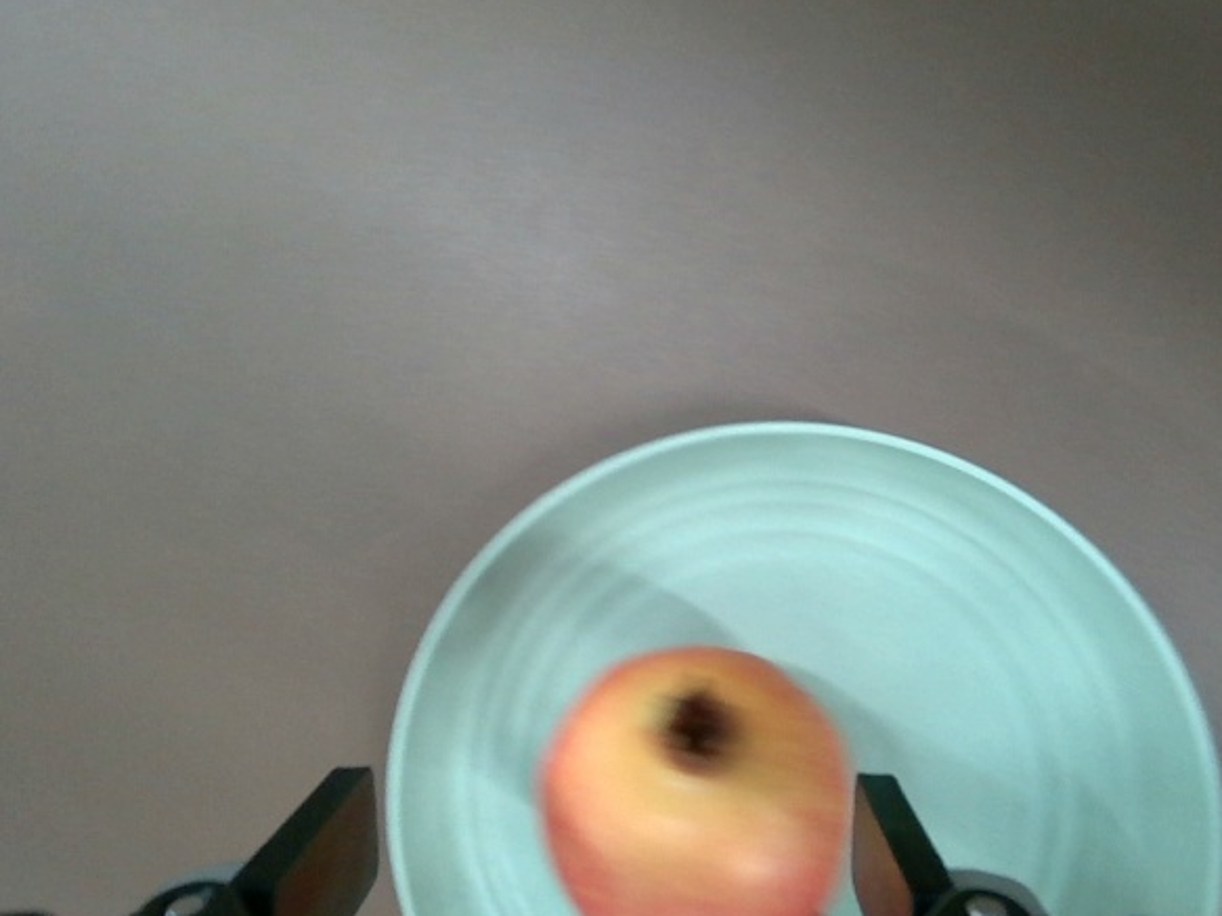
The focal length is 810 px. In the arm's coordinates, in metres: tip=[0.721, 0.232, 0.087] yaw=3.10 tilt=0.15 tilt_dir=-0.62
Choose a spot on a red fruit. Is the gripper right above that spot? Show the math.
Red fruit: pixel (703, 839)
Where the gripper would land: (645, 741)
Gap right in the picture ≈ 0.014 m
Gap up in the picture ≈ -0.019 m
Picture right, in the arm's axes = (cos(yaw), sin(yaw)) = (cos(3.10), sin(3.10)) = (-0.999, 0.042)
Picture up, in the arm's axes = (-sin(yaw), cos(yaw)) = (-0.042, -0.999)
Move = gap right · picture right + gap up · picture up = 0.014 · (-0.999, 0.042) + (-0.019) · (-0.042, -0.999) = (-0.013, 0.020) m
Target = tip + move = (0.721, 0.232) + (-0.013, 0.020) = (0.708, 0.252) m
Length of the move = √((-0.013)² + 0.020²) = 0.024 m
Lined up (within 0.02 m)? 0.024 ≥ 0.02, so no
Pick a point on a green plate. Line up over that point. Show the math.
Green plate: pixel (986, 621)
Where the gripper would land: (645, 741)
Gap right in the picture ≈ 0.091 m
Gap up in the picture ≈ 0.020 m
Picture right, in the arm's axes = (cos(yaw), sin(yaw)) = (cos(3.10), sin(3.10)) = (-0.999, 0.042)
Picture up, in the arm's axes = (-sin(yaw), cos(yaw)) = (-0.042, -0.999)
Move = gap right · picture right + gap up · picture up = 0.091 · (-0.999, 0.042) + 0.020 · (-0.042, -0.999) = (-0.092, -0.016) m
Target = tip + move = (0.721, 0.232) + (-0.092, -0.016) = (0.629, 0.216) m
Length of the move = √((-0.092)² + (-0.016)²) = 0.093 m
Lined up to begin with (within 0.02 m)? 0.093 ≥ 0.02, so no
